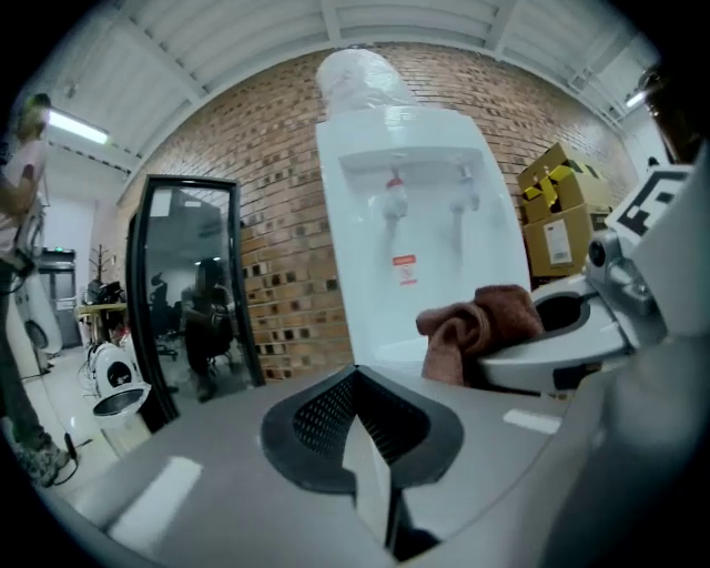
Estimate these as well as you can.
Along the camera's viewing axis, how much farther is the spot at (x=343, y=350) than the spot at (x=496, y=334) in m? Answer in JSON.

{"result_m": 0.555}

How far away from the viewer does the spot at (x=286, y=144) sit in m? Answer in JSON.

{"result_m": 0.656}

Can you tell how far the spot at (x=404, y=336) is from the camera in m? Answer in JSON.

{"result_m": 0.235}

How far is the spot at (x=423, y=290) from where the picture was taken in m? Answer in JSON.

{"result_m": 0.236}

camera to the spot at (x=487, y=234) distance pls
Report lengths in m. Answer in JSON.

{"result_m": 0.224}

